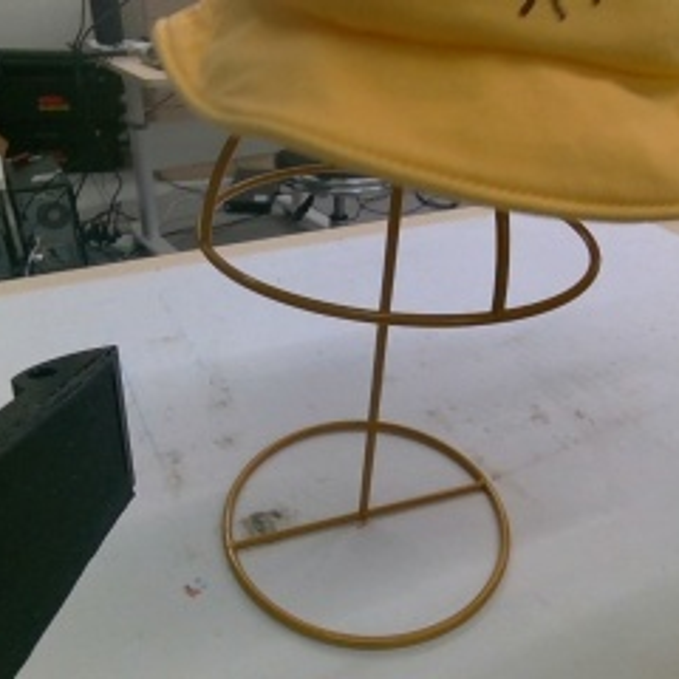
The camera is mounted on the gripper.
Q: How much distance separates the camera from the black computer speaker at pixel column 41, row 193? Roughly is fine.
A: About 1.67 m from the camera.
